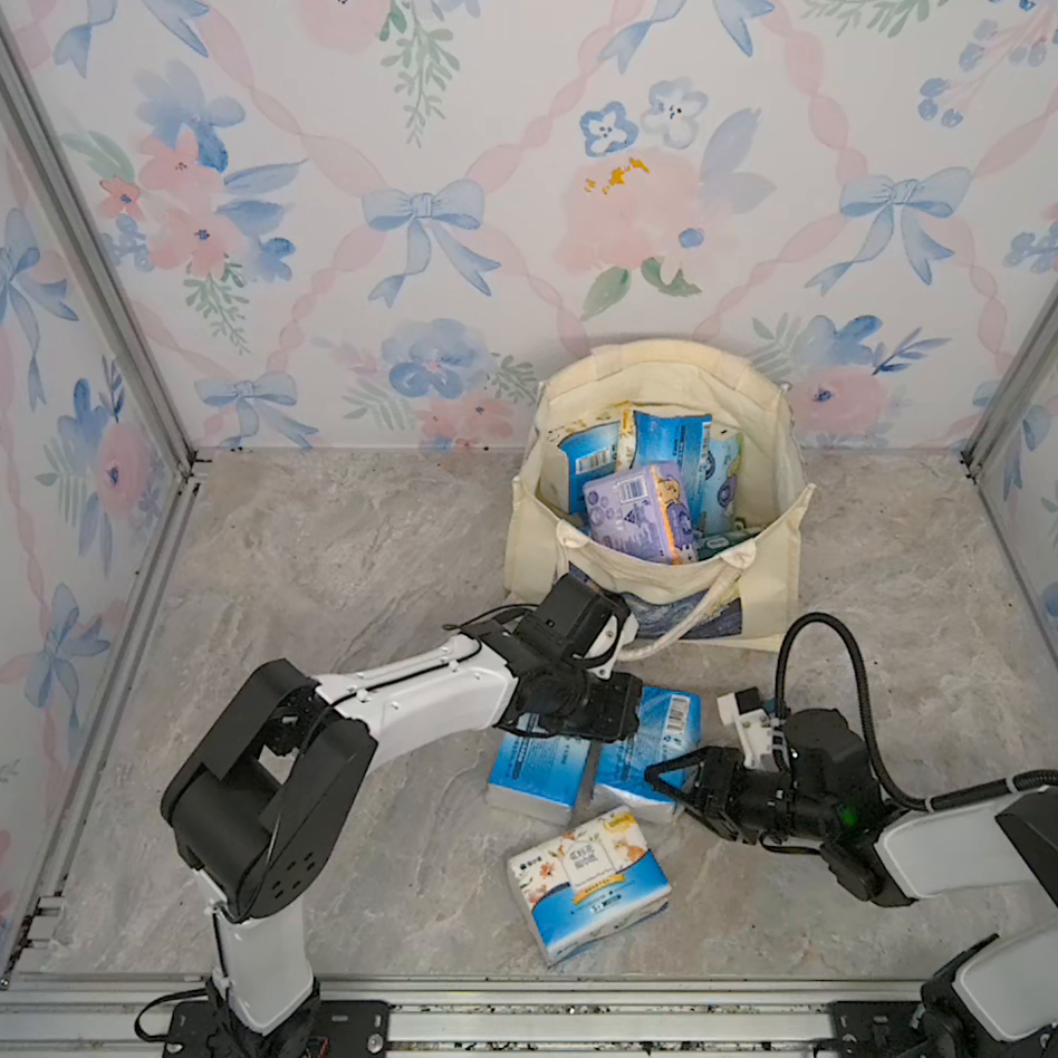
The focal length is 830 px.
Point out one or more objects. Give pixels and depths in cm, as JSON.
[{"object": "purple tissue pack", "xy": [652, 510], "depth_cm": 85.2}, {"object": "blue tissue pack barcode", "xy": [656, 439], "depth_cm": 90.4}, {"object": "floral blue tissue pack upright", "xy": [720, 449], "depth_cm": 96.6}, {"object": "blue tissue pack near bag", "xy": [590, 453], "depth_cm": 95.4}]
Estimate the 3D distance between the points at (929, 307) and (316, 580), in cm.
87.5
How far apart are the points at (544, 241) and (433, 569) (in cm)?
43.9
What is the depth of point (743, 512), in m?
1.079
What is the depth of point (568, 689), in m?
0.771
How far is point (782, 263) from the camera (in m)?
1.039
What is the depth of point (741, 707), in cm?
86.9
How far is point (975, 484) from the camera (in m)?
1.258
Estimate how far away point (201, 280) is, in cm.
104.9
